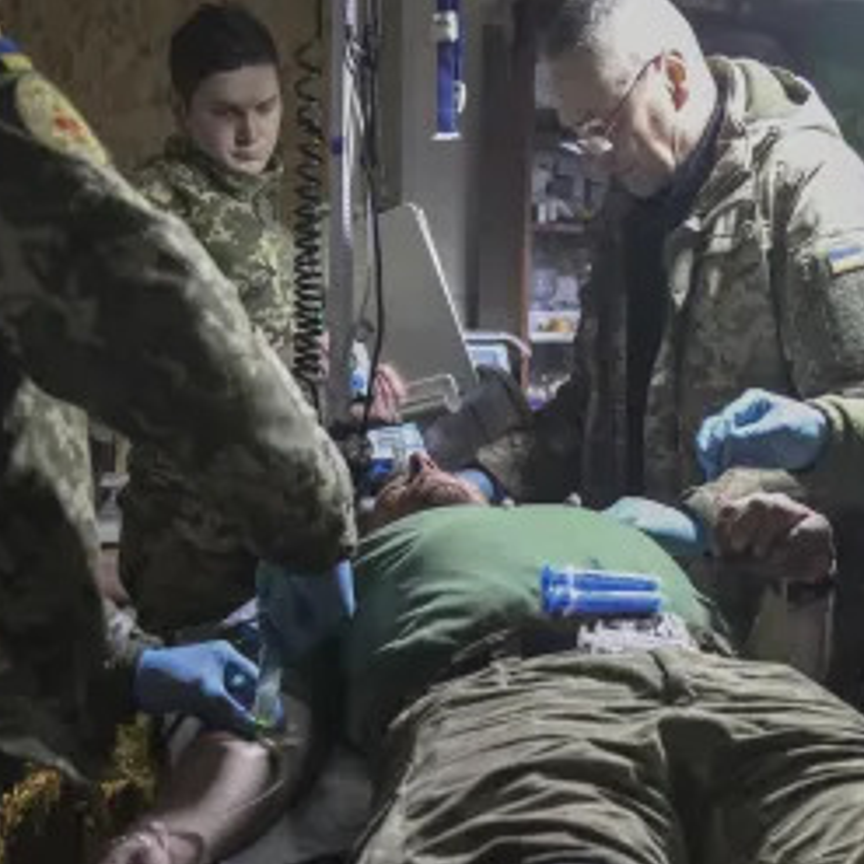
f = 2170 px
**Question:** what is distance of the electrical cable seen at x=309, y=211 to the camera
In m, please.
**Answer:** Approx. 3.38 m

